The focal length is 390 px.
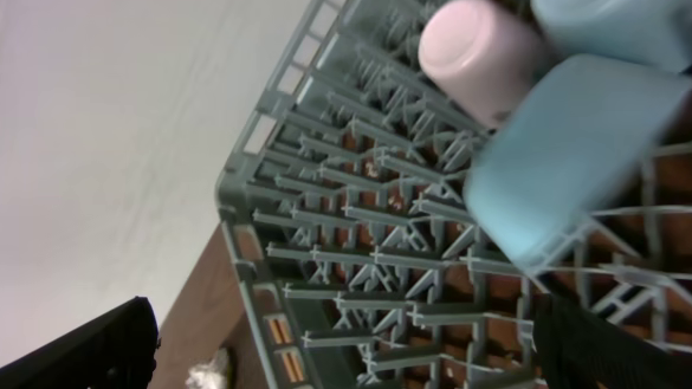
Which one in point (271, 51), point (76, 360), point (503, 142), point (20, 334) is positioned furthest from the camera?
point (20, 334)

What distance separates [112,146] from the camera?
533 millimetres

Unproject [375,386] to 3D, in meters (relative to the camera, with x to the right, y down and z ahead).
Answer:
(0.026, 0.167, 0.336)

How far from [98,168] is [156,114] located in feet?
0.409

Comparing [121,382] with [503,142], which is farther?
[503,142]

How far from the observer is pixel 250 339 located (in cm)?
55.6

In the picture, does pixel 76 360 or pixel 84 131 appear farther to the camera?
pixel 84 131

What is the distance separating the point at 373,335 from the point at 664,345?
8.71 inches

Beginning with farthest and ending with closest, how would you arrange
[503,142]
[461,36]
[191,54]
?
[191,54] → [461,36] → [503,142]

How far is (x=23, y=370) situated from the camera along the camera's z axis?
0.060 m

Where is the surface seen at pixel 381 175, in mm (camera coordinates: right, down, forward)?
(38, -20, 410)

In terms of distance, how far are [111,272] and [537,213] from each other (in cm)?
73.8

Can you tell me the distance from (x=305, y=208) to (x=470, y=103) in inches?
9.49

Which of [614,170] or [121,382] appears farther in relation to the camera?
[614,170]

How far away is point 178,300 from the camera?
0.793 m

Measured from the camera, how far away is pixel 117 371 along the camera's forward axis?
82 millimetres

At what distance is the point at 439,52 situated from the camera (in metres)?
0.254

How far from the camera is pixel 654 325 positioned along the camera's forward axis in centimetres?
22.4

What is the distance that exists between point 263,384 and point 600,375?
0.515 meters

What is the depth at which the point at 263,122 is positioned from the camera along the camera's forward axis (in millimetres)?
496

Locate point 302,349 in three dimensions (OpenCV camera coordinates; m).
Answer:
(-0.043, 0.153, 0.379)

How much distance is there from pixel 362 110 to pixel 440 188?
0.142m

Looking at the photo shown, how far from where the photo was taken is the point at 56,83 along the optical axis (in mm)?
455
